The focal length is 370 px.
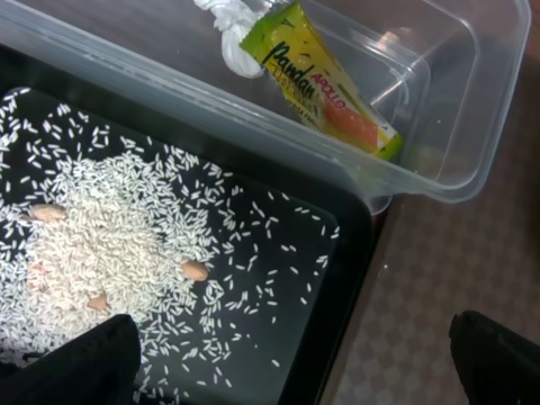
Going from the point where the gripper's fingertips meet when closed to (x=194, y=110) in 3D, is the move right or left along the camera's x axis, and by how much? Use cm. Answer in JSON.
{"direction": "left", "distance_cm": 4.5}

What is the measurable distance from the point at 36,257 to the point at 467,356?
25.4 cm

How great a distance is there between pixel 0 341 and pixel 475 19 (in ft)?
1.172

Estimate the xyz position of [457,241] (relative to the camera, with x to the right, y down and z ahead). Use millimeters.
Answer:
(152, 32, 287)

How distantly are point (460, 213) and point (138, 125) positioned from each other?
255mm

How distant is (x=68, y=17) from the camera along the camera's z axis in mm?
264

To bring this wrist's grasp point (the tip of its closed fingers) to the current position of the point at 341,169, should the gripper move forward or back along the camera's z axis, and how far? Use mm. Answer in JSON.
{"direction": "forward", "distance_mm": 108}

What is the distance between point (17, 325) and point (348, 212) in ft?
0.746

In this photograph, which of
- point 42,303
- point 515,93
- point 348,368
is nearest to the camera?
point 42,303

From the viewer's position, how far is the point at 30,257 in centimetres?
24.4

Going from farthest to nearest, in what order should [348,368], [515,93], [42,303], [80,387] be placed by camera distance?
[515,93], [348,368], [42,303], [80,387]

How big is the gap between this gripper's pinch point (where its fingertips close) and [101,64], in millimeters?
161

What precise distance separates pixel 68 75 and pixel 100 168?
6.1cm

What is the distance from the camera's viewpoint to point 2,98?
25.0 centimetres

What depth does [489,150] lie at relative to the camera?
0.182 m

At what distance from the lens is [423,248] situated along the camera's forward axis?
0.924 ft

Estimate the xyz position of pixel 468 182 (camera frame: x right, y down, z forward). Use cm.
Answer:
(10.0, -1.0, 17.7)

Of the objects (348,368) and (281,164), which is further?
(348,368)

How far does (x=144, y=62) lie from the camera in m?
0.164

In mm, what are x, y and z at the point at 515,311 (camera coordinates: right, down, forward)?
(204, 90, 288)

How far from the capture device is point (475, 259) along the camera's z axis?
28.7cm

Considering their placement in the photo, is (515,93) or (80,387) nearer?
(80,387)

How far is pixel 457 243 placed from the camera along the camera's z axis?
0.286 metres

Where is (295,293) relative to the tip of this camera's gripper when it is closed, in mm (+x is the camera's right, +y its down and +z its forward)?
(14, 32, 169)

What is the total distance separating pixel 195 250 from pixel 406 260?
6.30 inches

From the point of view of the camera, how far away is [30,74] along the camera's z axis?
0.239m

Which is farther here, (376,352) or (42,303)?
(376,352)
